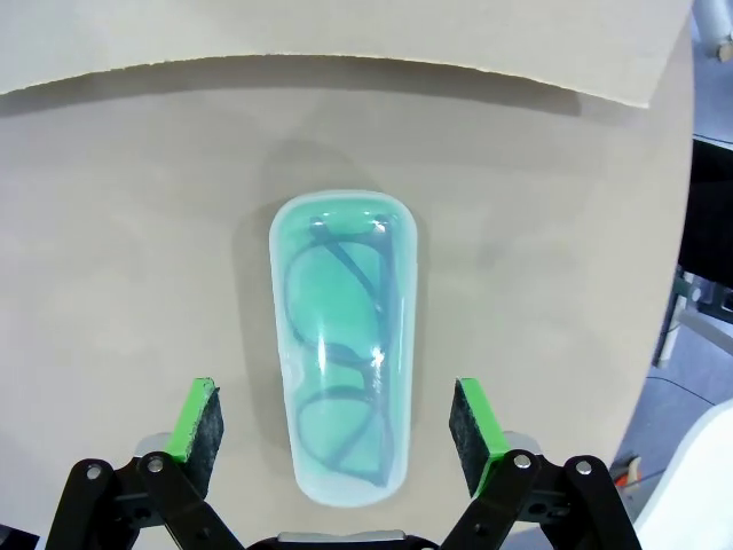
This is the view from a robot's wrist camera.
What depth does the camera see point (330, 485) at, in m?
About 0.219 m
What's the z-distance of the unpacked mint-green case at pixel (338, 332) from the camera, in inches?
About 7.5 in
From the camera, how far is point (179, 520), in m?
About 0.072 m
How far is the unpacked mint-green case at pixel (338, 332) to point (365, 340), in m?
About 0.014 m
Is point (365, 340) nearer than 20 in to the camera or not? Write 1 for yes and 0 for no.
1
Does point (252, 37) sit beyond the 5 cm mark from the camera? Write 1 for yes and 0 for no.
1
